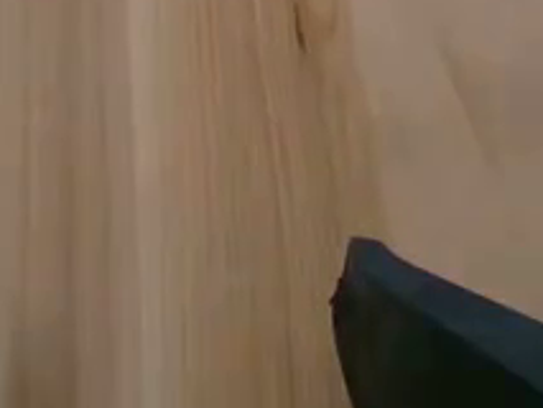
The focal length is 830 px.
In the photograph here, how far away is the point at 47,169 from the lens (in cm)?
14.9

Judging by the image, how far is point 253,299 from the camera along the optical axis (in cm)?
14.5

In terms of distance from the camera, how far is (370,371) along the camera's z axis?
10.1cm

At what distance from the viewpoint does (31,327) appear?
0.450ft

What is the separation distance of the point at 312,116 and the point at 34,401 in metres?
0.072

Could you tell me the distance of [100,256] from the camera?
0.472ft

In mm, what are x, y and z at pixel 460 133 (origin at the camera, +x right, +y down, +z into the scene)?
(33, -13, 163)

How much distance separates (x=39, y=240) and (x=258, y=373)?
0.044 metres

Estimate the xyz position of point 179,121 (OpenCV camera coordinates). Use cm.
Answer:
(-1.8, -1.6, 15.6)

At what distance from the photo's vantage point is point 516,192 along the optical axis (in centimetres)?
15.9

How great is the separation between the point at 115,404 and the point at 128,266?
0.077 feet

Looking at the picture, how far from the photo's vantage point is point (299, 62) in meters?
0.165

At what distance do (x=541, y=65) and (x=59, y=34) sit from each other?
0.302 ft

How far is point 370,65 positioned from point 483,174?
0.094 ft

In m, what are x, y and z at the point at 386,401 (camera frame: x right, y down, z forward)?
(0.012, 0.021, 0.098)

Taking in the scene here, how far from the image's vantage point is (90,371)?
136mm

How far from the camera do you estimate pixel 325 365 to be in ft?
0.466

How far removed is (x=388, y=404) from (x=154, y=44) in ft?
0.299
